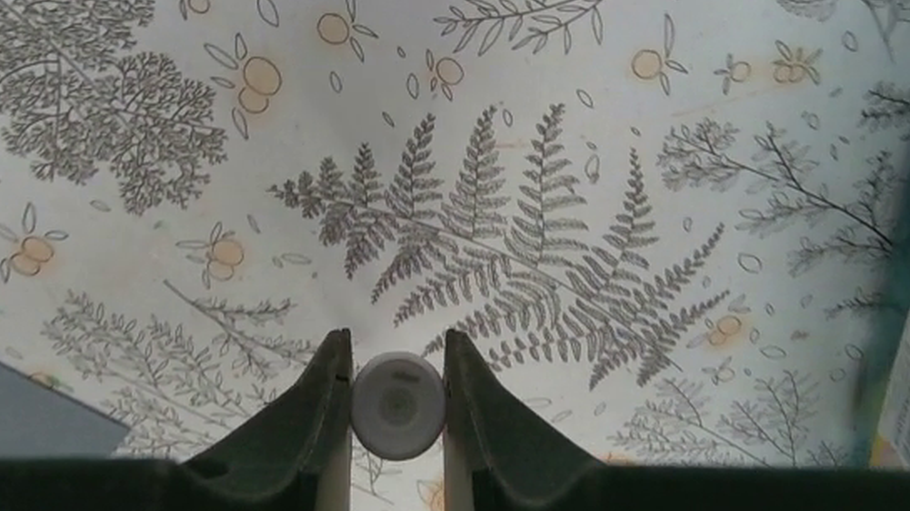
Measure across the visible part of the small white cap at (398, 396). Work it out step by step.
Real size ≈ 1.9 cm
Edges: (398, 353), (398, 460)
Size in pixels = 460 - 353 = 107 px
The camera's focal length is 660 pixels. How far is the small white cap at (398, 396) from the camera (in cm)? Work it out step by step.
Depth = focal length * real size / size in pixels = 660 * 1.9 / 107 = 11.7 cm
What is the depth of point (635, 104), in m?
0.191
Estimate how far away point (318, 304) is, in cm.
22.5
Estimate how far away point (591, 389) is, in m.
0.251
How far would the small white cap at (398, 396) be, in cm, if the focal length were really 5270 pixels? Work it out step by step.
Depth = focal length * real size / size in pixels = 5270 * 1.9 / 107 = 93.6 cm
